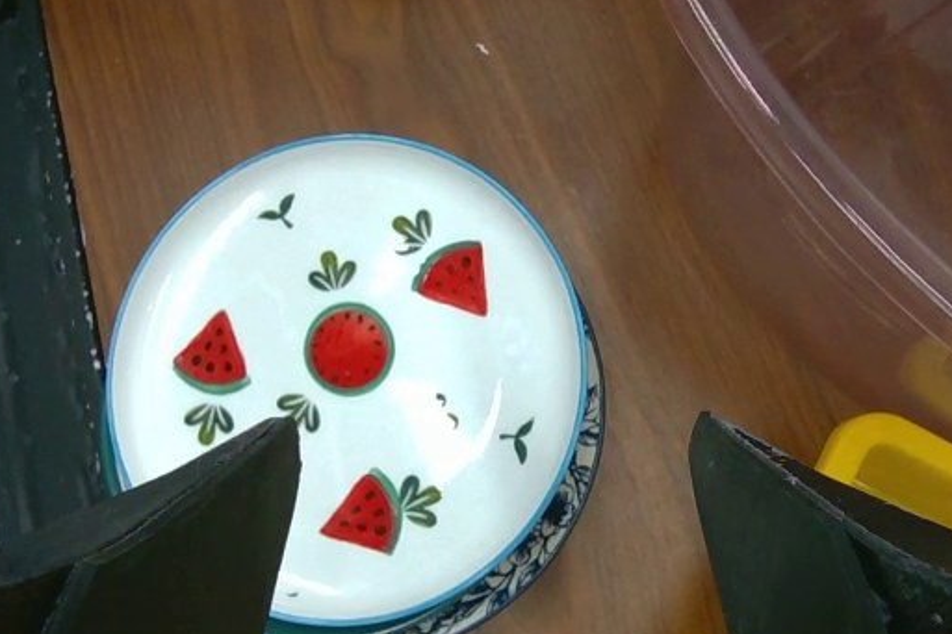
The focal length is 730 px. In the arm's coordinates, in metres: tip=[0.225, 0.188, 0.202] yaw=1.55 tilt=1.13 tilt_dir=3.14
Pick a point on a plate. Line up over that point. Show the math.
Plate: at (355, 286)
Spot straight below the gripper: (511, 482)
Offset right in the picture ≈ -0.068 m
Offset up in the picture ≈ 0.086 m
Picture right, in the arm's axes = (cos(yaw), sin(yaw)) = (cos(1.55), sin(1.55)) = (0.021, 1.000)
Picture up, in the arm's axes = (-sin(yaw), cos(yaw)) = (-1.000, 0.021)
Move = offset right × picture right + offset up × picture up = -0.068 × (0.021, 1.000) + 0.086 × (-1.000, 0.021) = (-0.087, -0.066) m
New position = tip + move = (0.225, 0.188) + (-0.087, -0.066) = (0.138, 0.122) m
Distance to move = √((-0.087)² + (-0.066)²) = 0.109 m
Lined up to begin with (within 0.02 m)? 0.109 ≥ 0.02, so no
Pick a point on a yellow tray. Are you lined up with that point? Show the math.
Yellow tray: at (878, 453)
Spot straight below the gripper: (511, 482)
Offset right in the picture ≈ 0.140 m
Offset up in the picture ≈ 0.008 m
Picture right, in the arm's axes = (cos(yaw), sin(yaw)) = (cos(1.55), sin(1.55)) = (0.021, 1.000)
Picture up, in the arm's axes = (-sin(yaw), cos(yaw)) = (-1.000, 0.021)
Move = offset right × picture right + offset up × picture up = 0.140 × (0.021, 1.000) + 0.008 × (-1.000, 0.021) = (-0.005, 0.140) m
New position = tip + move = (0.225, 0.188) + (-0.005, 0.140) = (0.220, 0.328) m
Distance to move = √((-0.005)² + 0.140²) = 0.140 m
Lined up (within 0.02 m)? 0.140 ≥ 0.02, so no
